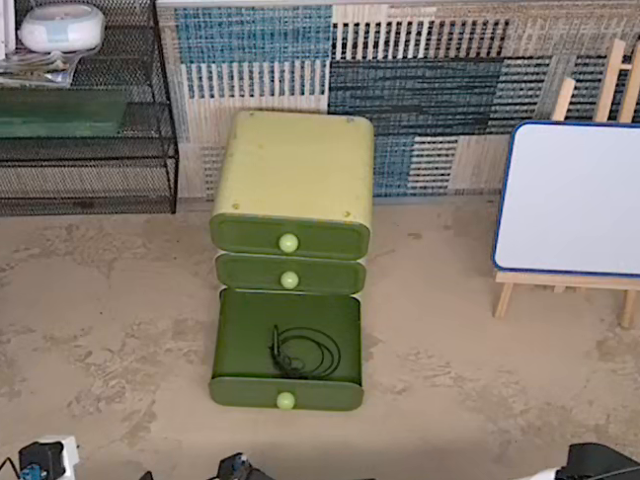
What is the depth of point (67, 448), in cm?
66.5
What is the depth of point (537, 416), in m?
0.987
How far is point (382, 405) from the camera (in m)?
1.003
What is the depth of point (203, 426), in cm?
98.8
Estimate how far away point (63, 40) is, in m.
0.876
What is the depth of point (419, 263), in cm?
115.9
